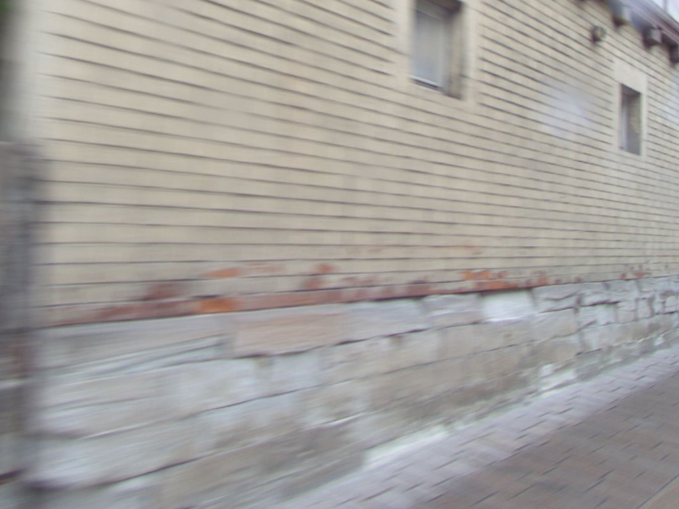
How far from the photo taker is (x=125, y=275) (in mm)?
2691

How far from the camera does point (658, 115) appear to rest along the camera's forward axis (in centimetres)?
750

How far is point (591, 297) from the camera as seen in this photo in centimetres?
619

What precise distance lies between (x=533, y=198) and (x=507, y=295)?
0.81 meters

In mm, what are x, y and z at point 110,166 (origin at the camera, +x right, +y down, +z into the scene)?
(-940, -347, 2638)

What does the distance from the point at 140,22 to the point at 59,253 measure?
39.0 inches

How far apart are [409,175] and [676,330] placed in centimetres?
536

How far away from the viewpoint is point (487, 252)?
191 inches

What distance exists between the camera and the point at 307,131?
3.44 m

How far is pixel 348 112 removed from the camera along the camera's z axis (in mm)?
3692

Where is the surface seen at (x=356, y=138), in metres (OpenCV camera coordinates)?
(0.10, -0.64, 3.74)

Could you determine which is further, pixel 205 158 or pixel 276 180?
pixel 276 180

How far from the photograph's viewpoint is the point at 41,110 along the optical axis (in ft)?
8.11

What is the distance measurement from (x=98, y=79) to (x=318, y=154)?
1.29 m

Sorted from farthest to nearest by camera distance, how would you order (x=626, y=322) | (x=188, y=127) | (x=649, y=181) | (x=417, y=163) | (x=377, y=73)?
(x=649, y=181), (x=626, y=322), (x=417, y=163), (x=377, y=73), (x=188, y=127)

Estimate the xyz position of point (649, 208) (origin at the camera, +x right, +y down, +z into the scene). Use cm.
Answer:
(339, -49, 736)

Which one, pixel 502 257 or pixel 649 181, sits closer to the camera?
pixel 502 257

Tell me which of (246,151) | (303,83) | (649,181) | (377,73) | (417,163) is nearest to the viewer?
(246,151)

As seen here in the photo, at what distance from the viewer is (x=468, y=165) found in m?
4.62

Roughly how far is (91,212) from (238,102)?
90cm

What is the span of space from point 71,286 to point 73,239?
0.17 meters

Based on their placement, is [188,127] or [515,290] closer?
[188,127]

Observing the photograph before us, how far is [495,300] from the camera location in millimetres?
4989
